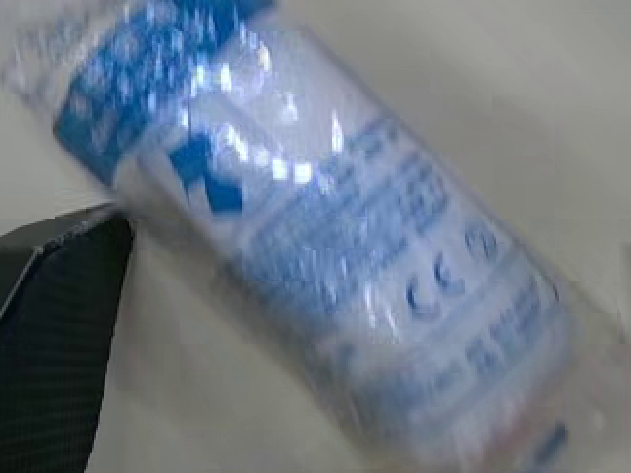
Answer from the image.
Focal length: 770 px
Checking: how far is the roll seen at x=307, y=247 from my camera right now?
I'd say 8.3 cm.

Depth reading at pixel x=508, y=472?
9.4 cm, roughly.

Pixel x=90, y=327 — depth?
Pixel x=90, y=327 sits about 9.0 cm away.

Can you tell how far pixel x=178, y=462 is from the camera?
I'd say 9.4 cm.

